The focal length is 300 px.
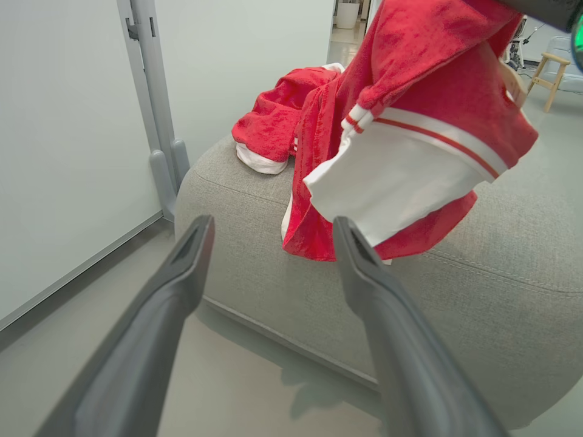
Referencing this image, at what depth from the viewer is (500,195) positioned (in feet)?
1.187

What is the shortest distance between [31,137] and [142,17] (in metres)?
0.307

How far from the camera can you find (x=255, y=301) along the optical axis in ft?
1.421

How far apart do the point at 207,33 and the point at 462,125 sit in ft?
2.284

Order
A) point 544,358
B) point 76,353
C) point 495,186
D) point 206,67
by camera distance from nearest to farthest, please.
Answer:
point 544,358, point 495,186, point 76,353, point 206,67

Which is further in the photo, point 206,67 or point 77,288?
point 206,67

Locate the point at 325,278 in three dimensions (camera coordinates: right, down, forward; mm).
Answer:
(40, 71, 356)

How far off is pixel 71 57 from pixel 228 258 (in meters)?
0.419

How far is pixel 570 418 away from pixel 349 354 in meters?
0.420

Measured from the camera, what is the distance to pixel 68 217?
1.686ft

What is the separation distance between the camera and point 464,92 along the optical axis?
0.595 ft

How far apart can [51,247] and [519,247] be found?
2.305 ft

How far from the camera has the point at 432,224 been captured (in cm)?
24.1

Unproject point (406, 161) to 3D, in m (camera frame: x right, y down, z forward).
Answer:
(0.078, -0.039, 0.205)

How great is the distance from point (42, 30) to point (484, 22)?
0.552m

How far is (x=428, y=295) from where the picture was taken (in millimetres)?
324

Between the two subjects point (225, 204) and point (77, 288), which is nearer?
point (225, 204)

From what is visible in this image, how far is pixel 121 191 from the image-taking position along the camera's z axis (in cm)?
60.3

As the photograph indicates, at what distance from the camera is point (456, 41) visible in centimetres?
15.6

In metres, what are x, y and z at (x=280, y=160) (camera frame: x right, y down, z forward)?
(-0.014, -0.075, 0.376)

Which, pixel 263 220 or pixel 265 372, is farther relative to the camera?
pixel 265 372

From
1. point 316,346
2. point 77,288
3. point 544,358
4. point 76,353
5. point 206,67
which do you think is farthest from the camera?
point 206,67

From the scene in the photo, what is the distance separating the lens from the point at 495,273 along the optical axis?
308 millimetres
